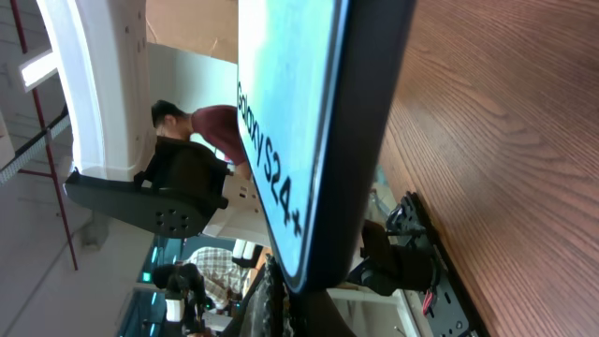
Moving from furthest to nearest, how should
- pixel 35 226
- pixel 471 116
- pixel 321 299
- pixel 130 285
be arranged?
pixel 130 285 → pixel 35 226 → pixel 471 116 → pixel 321 299

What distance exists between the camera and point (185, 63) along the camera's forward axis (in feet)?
10.675

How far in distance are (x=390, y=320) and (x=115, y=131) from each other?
6.671 ft

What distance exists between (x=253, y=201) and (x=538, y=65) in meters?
0.388

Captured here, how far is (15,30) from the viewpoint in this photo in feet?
8.706

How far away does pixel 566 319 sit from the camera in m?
0.293

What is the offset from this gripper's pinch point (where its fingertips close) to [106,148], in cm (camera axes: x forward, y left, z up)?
(15.4, 15.7, 5.0)

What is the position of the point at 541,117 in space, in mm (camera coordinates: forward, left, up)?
(357, -291, 59)

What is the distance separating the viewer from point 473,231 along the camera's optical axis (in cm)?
42.1

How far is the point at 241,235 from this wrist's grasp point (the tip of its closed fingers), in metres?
0.250

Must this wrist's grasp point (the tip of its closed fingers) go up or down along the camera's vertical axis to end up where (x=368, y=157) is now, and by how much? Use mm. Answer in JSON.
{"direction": "up", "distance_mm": 36}

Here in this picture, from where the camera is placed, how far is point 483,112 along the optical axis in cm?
44.5

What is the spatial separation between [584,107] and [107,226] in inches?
179.85

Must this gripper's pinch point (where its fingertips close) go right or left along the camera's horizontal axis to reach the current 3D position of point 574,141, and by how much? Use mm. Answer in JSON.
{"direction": "right", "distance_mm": 293}

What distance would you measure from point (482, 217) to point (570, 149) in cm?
13.2

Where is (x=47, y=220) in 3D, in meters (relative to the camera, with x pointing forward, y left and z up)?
(3.383, 2.811, -0.599)

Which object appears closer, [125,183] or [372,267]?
[125,183]

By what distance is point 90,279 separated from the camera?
3.547 meters

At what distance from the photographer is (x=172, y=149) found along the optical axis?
1.023 ft

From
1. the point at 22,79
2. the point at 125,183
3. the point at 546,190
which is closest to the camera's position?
the point at 125,183

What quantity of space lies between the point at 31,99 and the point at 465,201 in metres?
3.484

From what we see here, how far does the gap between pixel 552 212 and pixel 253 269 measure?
5.986 ft

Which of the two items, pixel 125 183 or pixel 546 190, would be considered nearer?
pixel 125 183

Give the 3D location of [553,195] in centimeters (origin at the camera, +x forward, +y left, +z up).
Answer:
(32.6, -27.9, -3.0)

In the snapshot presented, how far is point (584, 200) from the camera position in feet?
0.976

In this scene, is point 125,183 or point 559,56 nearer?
point 125,183

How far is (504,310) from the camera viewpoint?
13.91 inches
